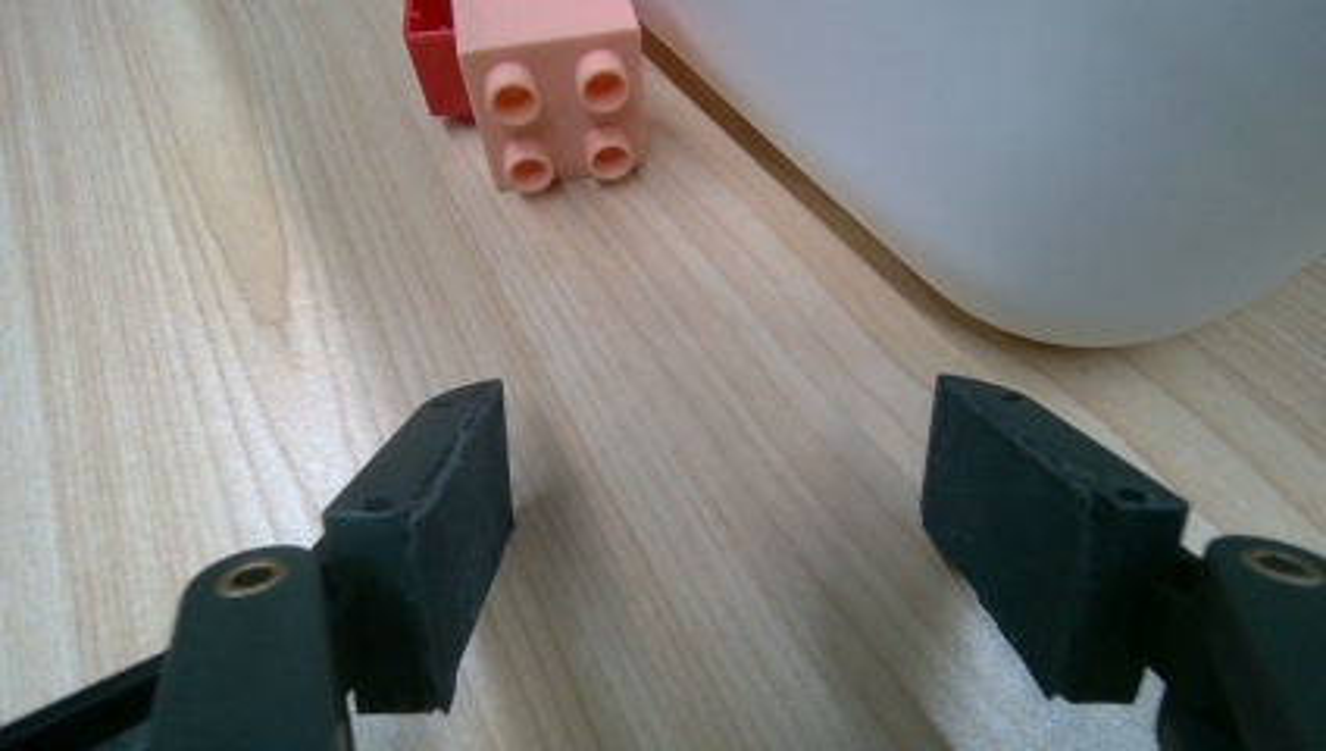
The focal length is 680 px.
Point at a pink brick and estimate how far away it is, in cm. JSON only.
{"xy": [555, 89], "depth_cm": 12.5}
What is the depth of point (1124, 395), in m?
0.12
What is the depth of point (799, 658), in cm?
9.5
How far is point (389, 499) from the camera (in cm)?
6.0
